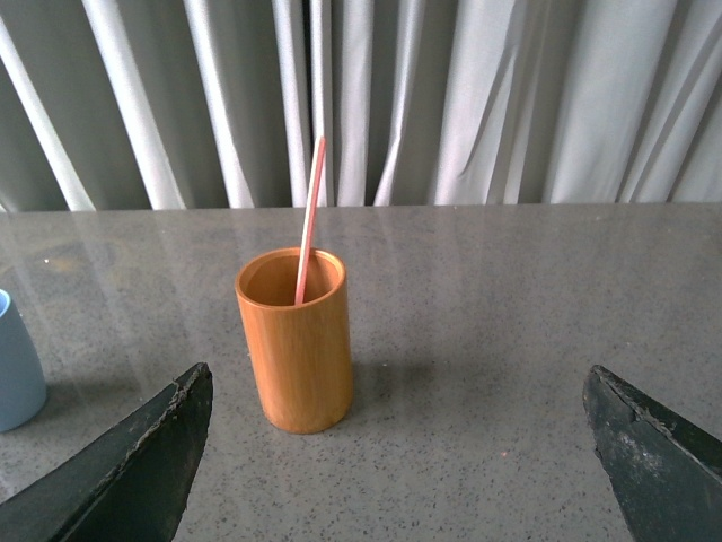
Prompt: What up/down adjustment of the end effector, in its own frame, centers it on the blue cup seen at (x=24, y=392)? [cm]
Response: 19.9 down

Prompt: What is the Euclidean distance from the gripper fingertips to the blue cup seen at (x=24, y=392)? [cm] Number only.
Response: 40.0

